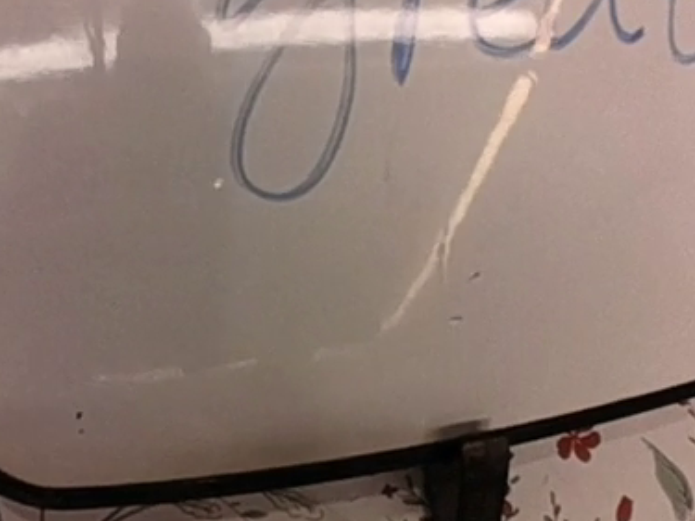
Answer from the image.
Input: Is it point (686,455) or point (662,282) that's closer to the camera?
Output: point (662,282)
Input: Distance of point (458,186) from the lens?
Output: 12.9 cm
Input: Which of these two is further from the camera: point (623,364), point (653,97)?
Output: point (623,364)
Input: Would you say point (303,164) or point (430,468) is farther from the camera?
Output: point (430,468)
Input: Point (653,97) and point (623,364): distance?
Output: 7.1 cm
